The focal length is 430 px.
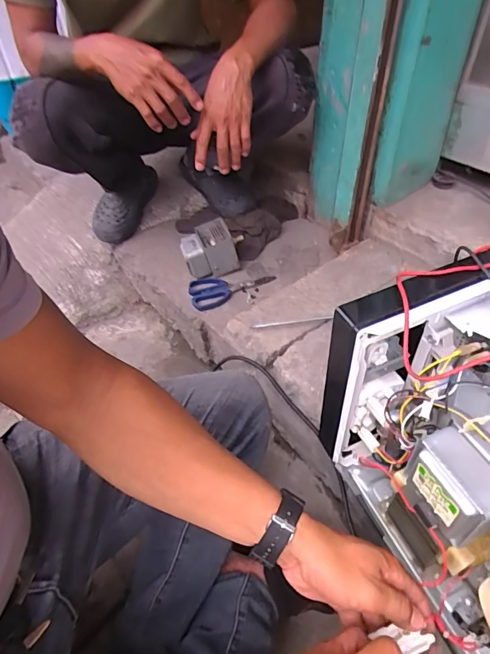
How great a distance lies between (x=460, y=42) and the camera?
2.331 feet

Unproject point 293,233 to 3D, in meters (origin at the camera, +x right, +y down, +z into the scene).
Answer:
(0.114, -0.218, 1.000)

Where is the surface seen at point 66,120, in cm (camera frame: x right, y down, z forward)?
(-28.3, -32.5, 67.5)

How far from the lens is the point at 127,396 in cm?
39.8

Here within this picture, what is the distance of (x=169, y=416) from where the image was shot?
40.2 centimetres

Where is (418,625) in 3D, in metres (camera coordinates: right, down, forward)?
(0.152, 0.262, 0.375)

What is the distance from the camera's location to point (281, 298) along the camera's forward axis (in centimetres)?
78.6

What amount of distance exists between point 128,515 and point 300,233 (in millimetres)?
715

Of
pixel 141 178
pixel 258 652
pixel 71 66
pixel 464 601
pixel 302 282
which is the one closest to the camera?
pixel 464 601

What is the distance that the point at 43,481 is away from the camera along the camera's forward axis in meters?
0.490

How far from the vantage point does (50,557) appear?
42.0 cm

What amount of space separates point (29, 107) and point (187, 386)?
48.1 centimetres

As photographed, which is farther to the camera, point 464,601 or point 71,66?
point 71,66

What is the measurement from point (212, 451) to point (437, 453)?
0.195 metres

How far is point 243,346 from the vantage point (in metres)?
0.728

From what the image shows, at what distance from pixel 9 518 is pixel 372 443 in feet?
1.177

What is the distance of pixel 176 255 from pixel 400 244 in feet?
1.557

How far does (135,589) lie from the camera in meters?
0.538

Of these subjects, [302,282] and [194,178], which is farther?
[194,178]

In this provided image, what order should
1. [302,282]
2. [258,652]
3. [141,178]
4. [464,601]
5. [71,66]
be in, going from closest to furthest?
[464,601], [258,652], [71,66], [302,282], [141,178]

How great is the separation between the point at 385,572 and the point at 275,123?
29.22 inches

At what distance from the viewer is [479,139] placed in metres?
0.825

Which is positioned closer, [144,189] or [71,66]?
[71,66]
